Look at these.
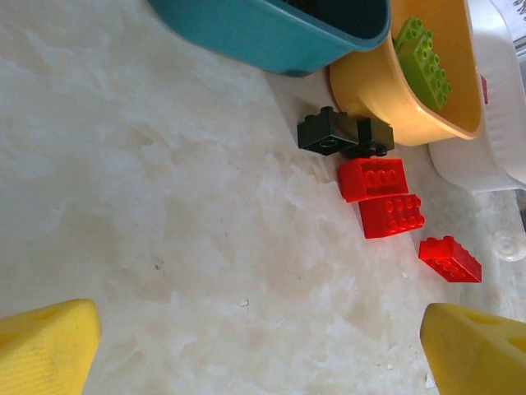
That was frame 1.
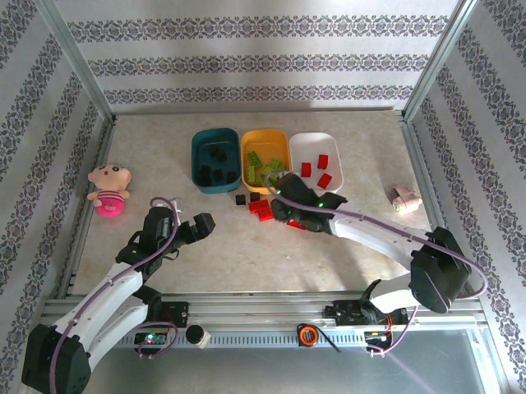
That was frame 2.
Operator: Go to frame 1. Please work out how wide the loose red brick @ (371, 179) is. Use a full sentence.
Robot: To grasp the loose red brick @ (371, 179), the gripper must open about 3.1 centimetres.
